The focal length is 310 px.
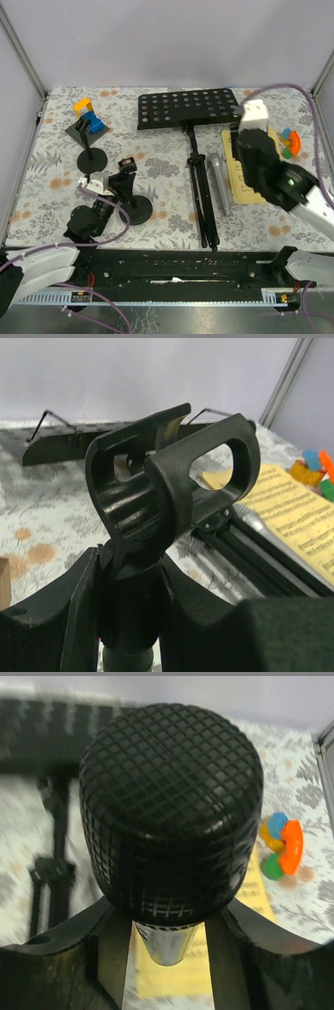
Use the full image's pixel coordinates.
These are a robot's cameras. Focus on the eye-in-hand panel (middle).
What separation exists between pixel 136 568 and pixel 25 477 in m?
0.406

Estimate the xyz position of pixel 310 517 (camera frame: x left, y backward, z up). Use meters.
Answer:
(-0.245, -0.563, -0.022)

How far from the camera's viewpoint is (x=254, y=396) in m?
0.889

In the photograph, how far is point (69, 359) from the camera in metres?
0.569

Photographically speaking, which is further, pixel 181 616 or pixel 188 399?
pixel 188 399

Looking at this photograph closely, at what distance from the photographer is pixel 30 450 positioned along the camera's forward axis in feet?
1.063

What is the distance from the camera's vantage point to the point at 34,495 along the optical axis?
420 millimetres

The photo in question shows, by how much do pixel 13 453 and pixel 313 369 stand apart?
2.578 feet

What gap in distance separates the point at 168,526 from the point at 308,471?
64.3 cm

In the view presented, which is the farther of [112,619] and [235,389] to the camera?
[235,389]

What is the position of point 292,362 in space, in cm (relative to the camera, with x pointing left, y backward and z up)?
(-32.6, -86.5, 37.5)

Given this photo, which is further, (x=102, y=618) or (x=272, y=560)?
(x=272, y=560)

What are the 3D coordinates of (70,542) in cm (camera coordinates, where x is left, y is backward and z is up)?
(11.9, -37.0, -4.6)

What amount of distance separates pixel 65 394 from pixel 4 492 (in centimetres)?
28.5

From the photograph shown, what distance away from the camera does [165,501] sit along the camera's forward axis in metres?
0.079

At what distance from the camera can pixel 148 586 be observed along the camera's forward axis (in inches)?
4.05

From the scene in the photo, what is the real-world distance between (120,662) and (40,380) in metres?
0.580

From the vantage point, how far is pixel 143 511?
0.099m

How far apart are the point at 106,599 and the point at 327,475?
677 mm

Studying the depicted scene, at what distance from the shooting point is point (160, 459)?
0.254 ft

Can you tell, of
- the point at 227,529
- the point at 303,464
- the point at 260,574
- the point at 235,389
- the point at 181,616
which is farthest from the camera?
the point at 235,389

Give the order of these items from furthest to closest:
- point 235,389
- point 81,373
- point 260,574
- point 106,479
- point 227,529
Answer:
point 235,389, point 81,373, point 227,529, point 260,574, point 106,479

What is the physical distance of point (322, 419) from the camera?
83.9cm
